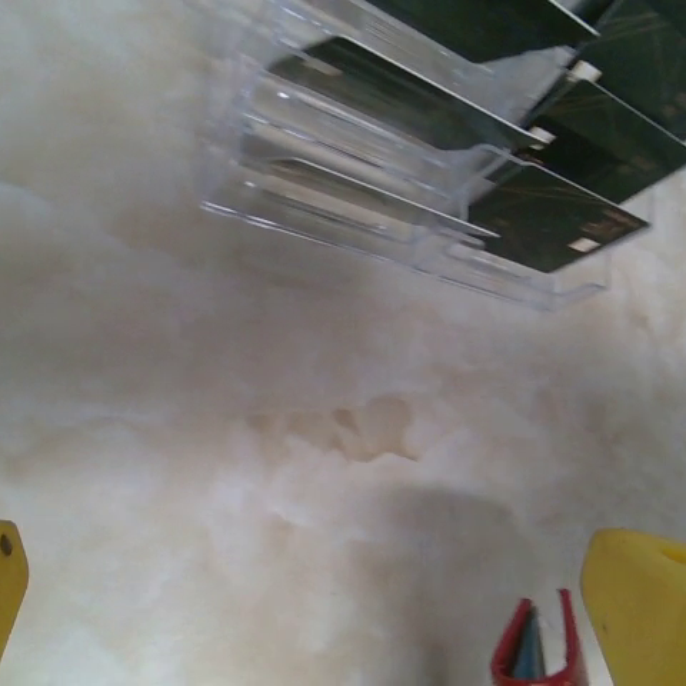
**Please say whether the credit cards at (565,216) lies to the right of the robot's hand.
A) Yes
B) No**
A)

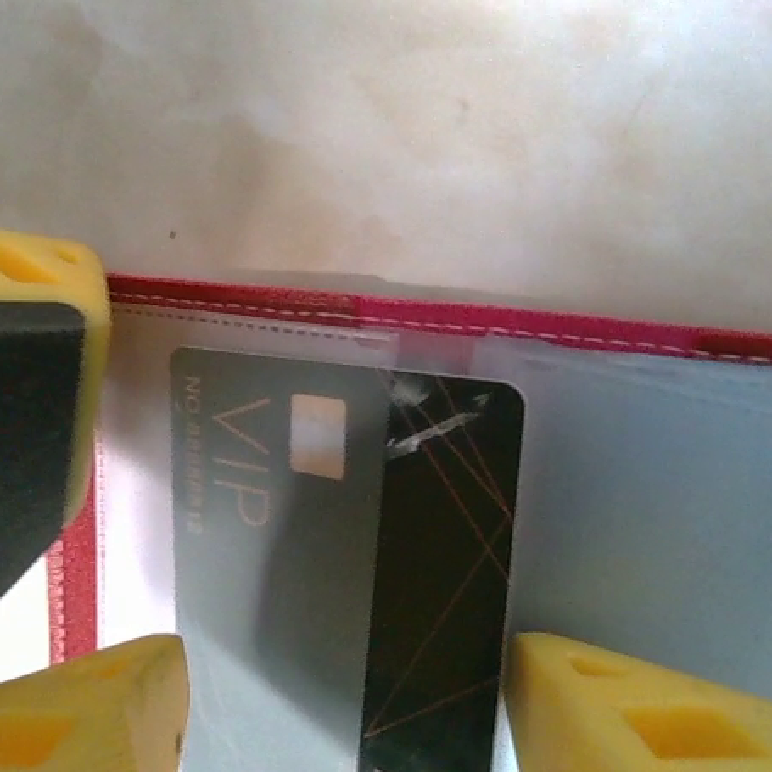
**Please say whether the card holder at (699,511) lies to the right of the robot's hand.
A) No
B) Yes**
B)

